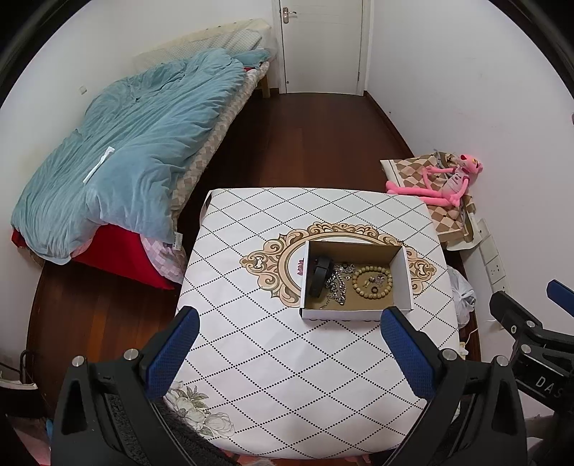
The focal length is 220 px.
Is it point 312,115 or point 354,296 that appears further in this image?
point 312,115

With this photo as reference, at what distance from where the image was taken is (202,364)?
1.072 ft

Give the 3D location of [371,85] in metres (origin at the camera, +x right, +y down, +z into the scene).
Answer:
(0.854, -1.623, 1.712)

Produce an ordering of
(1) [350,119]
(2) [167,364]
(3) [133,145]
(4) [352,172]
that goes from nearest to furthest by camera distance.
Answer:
(2) [167,364] → (3) [133,145] → (4) [352,172] → (1) [350,119]

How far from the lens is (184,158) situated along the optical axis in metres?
0.575

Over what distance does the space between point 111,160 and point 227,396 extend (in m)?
0.609

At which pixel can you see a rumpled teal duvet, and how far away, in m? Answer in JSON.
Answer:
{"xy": [136, 151], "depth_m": 0.439}

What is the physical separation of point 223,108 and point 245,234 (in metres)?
0.703

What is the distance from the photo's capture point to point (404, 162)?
0.899 meters

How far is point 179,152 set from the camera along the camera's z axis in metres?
0.544

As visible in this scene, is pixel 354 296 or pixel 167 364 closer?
pixel 167 364

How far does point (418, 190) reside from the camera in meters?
0.802

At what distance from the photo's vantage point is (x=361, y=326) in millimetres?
355

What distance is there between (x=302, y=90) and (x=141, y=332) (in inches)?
100.06

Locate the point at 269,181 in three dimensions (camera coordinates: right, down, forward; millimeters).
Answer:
(-106, -356, 1225)

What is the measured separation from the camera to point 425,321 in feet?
1.129

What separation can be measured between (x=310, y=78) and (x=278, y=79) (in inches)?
13.05

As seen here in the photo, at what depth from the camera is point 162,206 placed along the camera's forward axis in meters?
0.460
